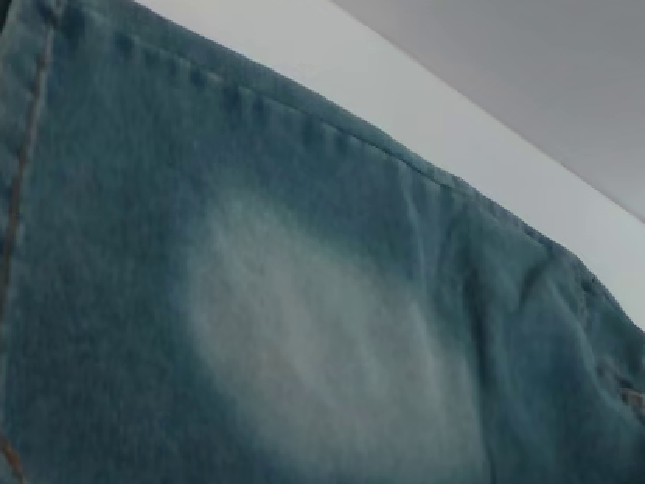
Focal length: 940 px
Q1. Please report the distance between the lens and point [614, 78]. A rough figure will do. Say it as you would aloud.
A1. Twenty-two inches.

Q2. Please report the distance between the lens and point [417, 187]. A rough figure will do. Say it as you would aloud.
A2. Eighteen inches.

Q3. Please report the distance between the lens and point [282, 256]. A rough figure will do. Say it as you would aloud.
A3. Fourteen inches.

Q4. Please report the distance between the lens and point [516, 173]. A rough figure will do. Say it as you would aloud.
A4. Twenty-three inches.

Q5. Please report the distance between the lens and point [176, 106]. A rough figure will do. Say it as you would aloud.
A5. Thirteen inches.

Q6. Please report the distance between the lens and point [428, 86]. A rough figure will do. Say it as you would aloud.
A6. Twenty inches.

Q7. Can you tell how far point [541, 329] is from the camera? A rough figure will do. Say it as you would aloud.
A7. Twenty inches.

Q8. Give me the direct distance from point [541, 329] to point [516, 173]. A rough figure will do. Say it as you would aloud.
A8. Five inches.

